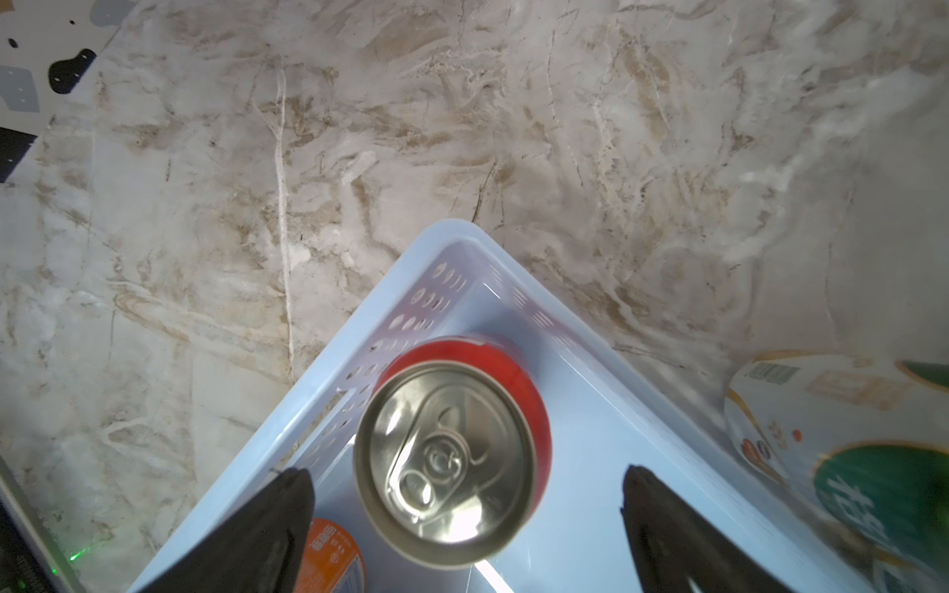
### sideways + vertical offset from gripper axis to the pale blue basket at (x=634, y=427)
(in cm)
9.6 cm right, 6.2 cm down

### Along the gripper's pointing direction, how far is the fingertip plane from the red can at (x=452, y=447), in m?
0.007 m

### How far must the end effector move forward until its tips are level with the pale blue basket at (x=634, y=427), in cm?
7.9 cm

